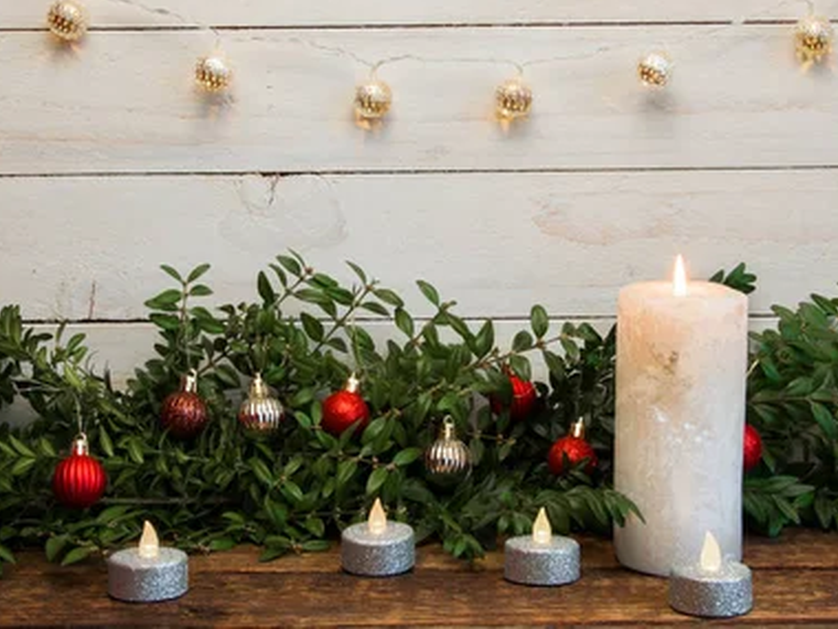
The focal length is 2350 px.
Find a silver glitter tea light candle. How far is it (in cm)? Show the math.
Pixel: (713, 585)
Opposite edges: (673, 581), (753, 588)
Size in the image = √((753 - 673)² + (588 - 581)²) = 80 px
Real size ≈ 3.8 cm
Depth = focal length × real size / size in the image = 2350 × 3.8 / 80 = 111.6 cm
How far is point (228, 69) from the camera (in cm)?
132.7
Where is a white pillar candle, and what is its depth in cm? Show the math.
Pixel: (680, 418)
Opposite edges: (664, 574), (680, 259)
Size in the image = √((680 - 664)² + (574 - 259)²) = 315 px
Real size ≈ 15.7 cm
Depth = focal length × real size / size in the image = 2350 × 15.7 / 315 = 117.1 cm
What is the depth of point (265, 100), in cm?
134.2
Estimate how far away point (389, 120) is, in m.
1.346
